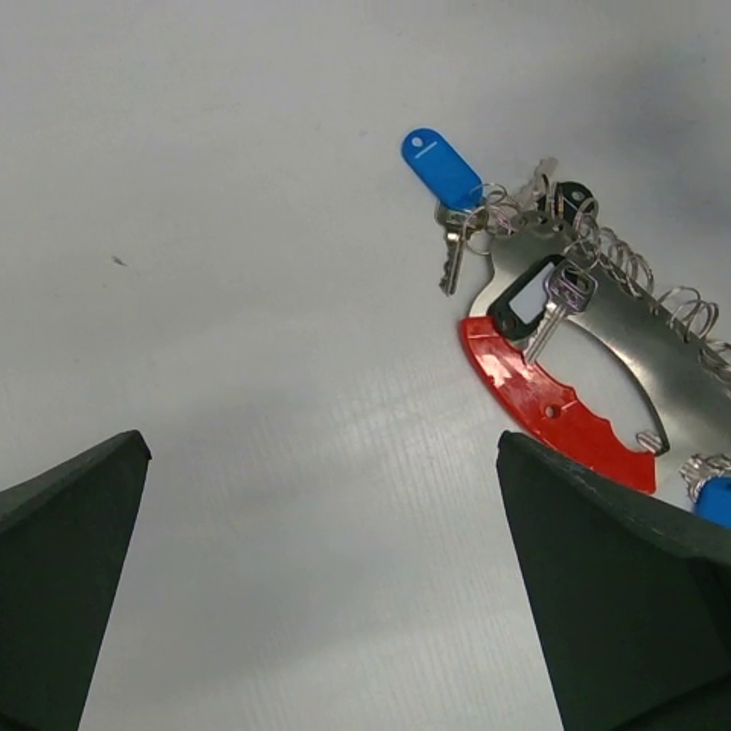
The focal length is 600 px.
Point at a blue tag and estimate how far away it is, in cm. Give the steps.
Pixel: (433, 159)
Edge pixels: (409, 134), (476, 207)
Size in pixels = √((476 − 409)² + (207 − 134)²) = 99 px
Actual size ≈ 4.9 cm
Depth = focal length × actual size / size in pixels = 600 × 4.9 / 99 = 29.7 cm
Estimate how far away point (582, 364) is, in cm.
28.0
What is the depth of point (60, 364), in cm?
27.2
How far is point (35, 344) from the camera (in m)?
0.273
